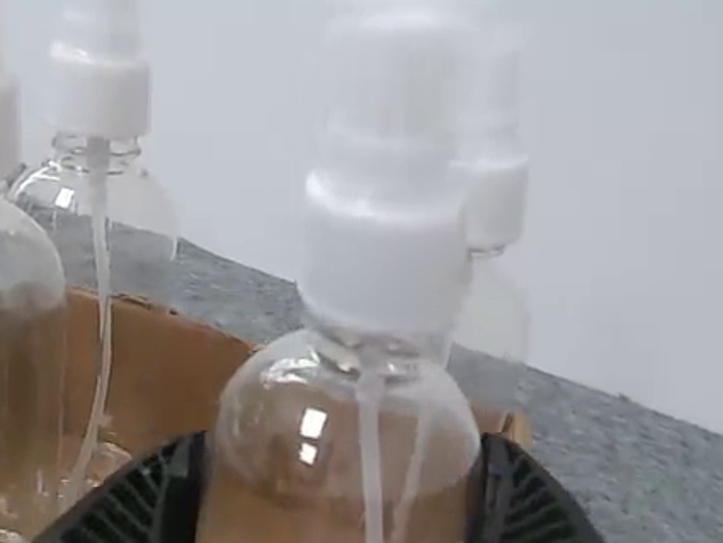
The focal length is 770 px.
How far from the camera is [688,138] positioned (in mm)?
316

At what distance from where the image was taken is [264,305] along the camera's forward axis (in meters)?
0.374

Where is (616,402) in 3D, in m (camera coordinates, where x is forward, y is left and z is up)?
(0.334, -0.106, -0.055)

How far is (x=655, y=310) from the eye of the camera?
13.32 inches

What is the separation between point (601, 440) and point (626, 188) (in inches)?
4.04

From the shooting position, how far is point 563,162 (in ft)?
1.095

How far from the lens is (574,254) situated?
0.343 metres

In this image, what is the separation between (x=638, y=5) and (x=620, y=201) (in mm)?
76

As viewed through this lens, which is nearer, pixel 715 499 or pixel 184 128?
pixel 715 499

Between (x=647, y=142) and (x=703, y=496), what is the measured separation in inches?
5.35

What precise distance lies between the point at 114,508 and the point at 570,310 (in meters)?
0.282

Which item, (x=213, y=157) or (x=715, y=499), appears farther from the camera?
(x=213, y=157)

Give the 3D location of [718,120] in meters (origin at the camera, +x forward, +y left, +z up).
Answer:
(0.310, -0.135, 0.057)

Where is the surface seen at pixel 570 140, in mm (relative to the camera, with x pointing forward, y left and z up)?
(330, -86, 54)

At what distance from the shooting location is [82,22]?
1.296ft

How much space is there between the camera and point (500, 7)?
32.5cm

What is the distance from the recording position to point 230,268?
0.399m

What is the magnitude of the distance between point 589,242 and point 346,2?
5.86 inches

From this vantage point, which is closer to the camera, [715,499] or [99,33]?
[715,499]

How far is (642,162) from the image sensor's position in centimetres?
32.4

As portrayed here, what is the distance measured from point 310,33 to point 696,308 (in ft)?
0.672
